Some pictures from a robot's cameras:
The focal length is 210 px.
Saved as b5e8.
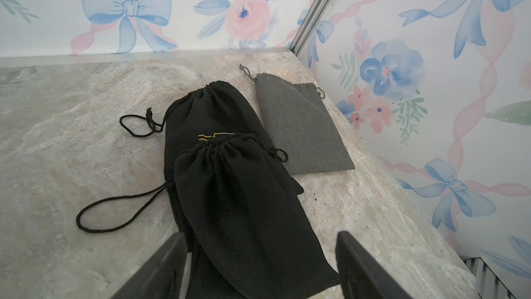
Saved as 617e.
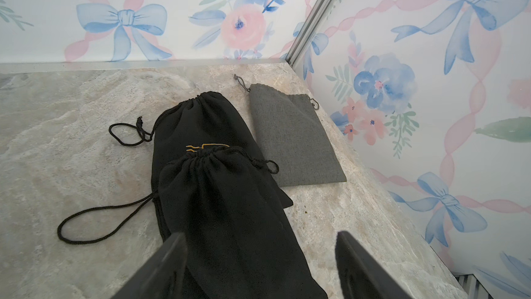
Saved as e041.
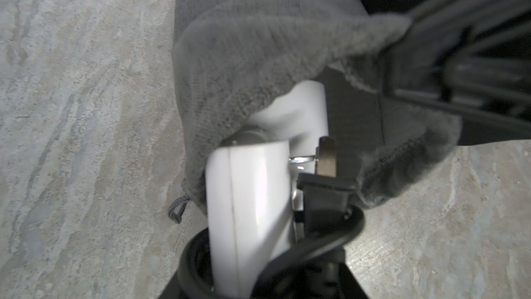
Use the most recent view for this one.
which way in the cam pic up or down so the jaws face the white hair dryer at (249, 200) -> up
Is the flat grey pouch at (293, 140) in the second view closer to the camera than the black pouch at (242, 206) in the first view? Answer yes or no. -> No.
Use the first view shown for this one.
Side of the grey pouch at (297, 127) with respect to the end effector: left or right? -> right
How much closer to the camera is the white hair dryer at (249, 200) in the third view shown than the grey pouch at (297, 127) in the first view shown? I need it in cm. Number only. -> 39
